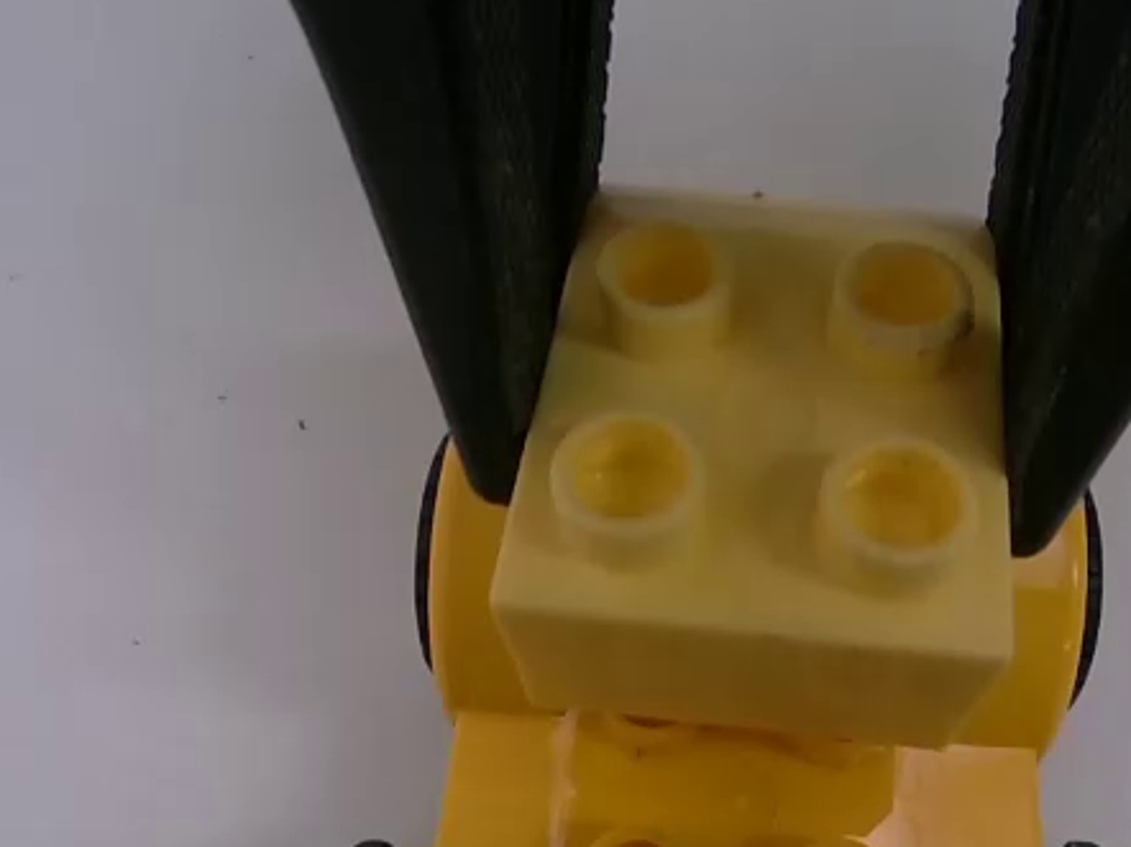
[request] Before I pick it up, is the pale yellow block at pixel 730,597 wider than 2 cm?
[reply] Yep
